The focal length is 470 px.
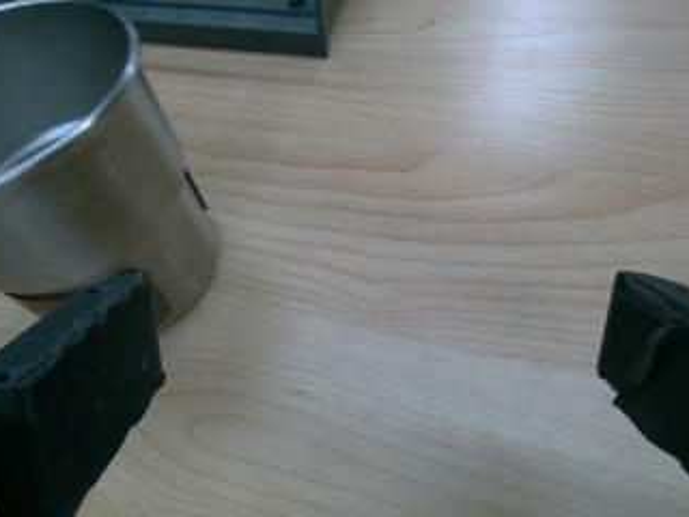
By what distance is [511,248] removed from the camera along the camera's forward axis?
0.170 meters

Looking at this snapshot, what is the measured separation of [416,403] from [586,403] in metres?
0.050

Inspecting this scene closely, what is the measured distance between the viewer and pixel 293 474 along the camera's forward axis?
0.136m

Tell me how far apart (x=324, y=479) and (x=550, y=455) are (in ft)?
0.212

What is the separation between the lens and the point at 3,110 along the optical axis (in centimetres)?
14.8

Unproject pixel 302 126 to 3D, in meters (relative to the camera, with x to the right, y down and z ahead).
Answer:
(-0.019, -0.061, 0.216)

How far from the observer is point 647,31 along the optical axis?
228mm

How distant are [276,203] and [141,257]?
0.070m

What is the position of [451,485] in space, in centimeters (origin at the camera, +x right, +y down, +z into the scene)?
(3.0, 6.3, 13.1)

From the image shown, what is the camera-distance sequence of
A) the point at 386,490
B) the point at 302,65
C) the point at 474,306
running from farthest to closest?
the point at 302,65 → the point at 474,306 → the point at 386,490

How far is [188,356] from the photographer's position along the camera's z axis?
159 millimetres

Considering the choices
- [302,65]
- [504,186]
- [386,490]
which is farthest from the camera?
[302,65]

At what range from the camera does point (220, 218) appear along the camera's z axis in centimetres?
19.1

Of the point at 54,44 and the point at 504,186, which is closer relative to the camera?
the point at 54,44

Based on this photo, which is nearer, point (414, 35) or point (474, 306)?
point (474, 306)

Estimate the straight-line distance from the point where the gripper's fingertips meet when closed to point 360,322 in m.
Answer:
0.050

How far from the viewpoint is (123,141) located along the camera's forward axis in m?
0.109

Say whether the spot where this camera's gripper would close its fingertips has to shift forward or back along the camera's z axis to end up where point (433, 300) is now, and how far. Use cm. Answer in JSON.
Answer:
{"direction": "forward", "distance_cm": 4.9}

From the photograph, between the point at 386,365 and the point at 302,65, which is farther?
the point at 302,65

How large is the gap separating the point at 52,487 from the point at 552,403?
12.8 cm

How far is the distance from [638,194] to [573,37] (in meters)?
0.101

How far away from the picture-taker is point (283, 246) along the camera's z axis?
18.0 cm

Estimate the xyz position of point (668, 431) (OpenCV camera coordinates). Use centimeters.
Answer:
(5.0, 2.7, 7.3)

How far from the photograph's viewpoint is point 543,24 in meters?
0.239

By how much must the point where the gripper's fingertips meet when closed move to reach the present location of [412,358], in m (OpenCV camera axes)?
(0.014, 0.026, 0.039)

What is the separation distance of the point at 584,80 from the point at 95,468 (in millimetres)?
234

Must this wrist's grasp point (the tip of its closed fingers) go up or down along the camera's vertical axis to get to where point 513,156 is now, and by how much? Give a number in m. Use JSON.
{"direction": "up", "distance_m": 0.049}
